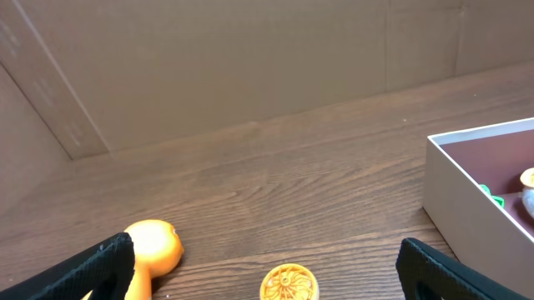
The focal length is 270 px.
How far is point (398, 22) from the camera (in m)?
0.52
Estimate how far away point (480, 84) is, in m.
0.52
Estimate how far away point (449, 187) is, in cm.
23.1
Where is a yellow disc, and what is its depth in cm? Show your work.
Location: (289, 282)
Edges: (262, 281), (316, 281)
Size in the image = 316 - 262 = 54 px
True size ≈ 4.8 cm
Distance = focal length × true size / size in the image = 270 × 4.8 / 54 = 24.0 cm
